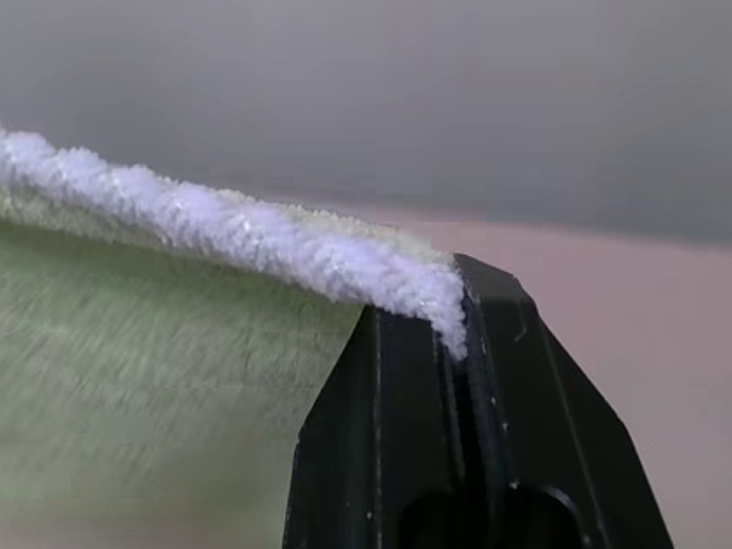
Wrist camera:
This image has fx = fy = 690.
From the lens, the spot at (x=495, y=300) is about 7.8 centimeters away.
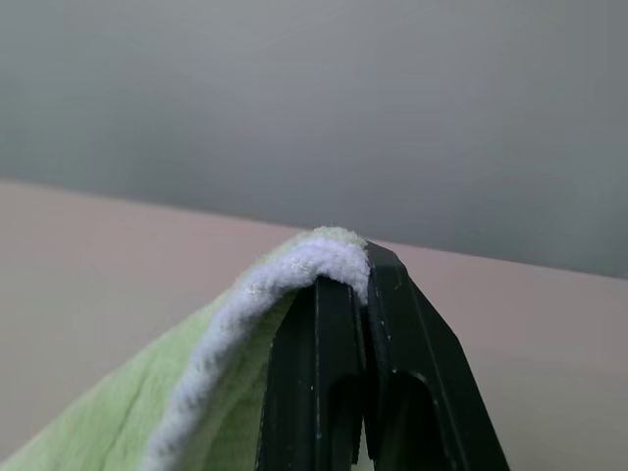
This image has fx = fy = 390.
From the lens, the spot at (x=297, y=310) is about 7.1 centimeters away.
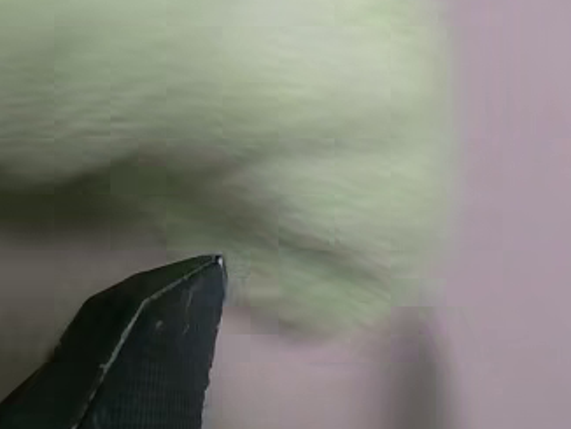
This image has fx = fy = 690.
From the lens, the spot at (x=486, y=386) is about 15.8 centimeters away.
